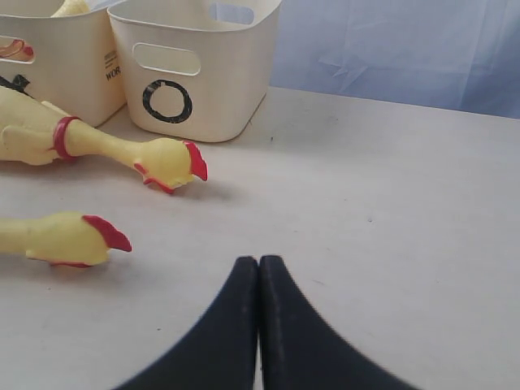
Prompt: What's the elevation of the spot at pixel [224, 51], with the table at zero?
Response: 12.4 centimetres.

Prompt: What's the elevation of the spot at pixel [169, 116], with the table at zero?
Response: 3.4 centimetres.

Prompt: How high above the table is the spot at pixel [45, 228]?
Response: 5.3 centimetres.

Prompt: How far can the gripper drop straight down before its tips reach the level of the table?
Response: 17.3 centimetres.

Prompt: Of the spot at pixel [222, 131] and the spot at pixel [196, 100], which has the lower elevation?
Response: The spot at pixel [222, 131].

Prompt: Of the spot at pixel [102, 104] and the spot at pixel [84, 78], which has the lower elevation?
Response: The spot at pixel [102, 104].

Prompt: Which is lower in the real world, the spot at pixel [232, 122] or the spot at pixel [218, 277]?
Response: The spot at pixel [218, 277].

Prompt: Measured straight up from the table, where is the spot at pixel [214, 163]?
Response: 0.0 centimetres.

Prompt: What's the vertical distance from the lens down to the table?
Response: 26.8 centimetres.

